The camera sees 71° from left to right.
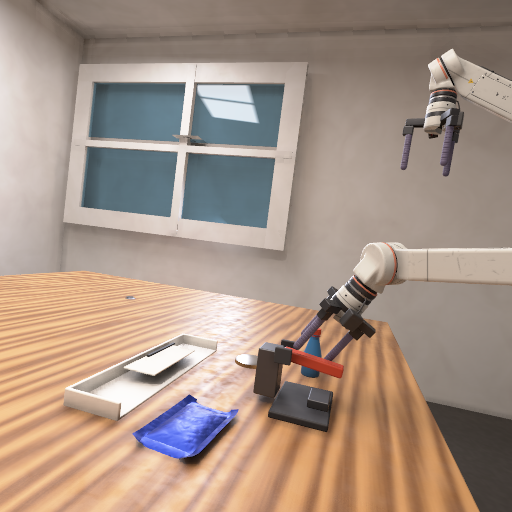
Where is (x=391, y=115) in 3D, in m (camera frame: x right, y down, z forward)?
(1.111, -1.151, 2.946)

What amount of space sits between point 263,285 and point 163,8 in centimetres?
252.2

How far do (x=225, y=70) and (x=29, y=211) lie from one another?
2233 millimetres

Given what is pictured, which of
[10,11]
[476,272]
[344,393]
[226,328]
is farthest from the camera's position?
[10,11]

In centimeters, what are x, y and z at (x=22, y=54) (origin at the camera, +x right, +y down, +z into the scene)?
(-202.2, -174.5, 311.2)

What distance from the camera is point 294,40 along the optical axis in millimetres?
3153

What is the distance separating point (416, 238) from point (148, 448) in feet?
9.148

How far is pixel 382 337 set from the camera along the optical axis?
5.184ft

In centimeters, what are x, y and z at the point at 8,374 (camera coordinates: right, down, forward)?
(-52.9, 25.3, 76.9)

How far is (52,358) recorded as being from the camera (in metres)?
0.885

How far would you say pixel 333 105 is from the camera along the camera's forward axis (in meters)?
3.068

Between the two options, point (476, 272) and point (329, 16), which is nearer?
point (476, 272)

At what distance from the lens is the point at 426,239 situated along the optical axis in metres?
2.882

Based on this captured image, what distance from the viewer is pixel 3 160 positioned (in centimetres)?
307.4

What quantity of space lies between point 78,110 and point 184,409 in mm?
3725

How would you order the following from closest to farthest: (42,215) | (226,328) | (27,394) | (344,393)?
(27,394) → (344,393) → (226,328) → (42,215)

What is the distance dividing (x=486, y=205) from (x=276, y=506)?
2.969 m

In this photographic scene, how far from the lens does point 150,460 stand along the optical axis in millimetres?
544

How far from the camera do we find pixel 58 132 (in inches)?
140.86

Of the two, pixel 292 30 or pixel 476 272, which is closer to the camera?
pixel 476 272

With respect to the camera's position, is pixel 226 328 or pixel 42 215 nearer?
pixel 226 328

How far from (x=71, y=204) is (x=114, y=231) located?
1.607ft

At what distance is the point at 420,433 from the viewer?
2.421ft
